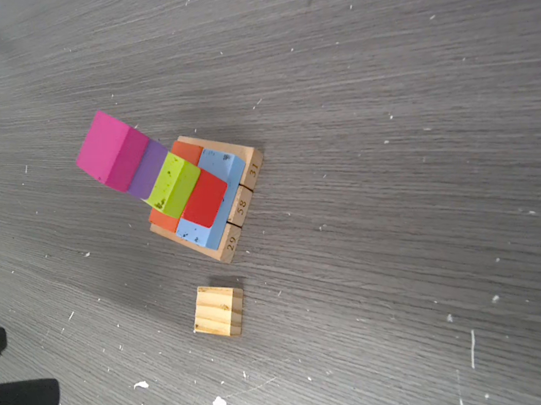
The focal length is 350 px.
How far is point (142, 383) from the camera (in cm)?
27.4
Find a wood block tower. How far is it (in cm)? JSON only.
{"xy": [184, 186], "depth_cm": 19.3}
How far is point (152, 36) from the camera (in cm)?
33.8
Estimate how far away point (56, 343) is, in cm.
34.1
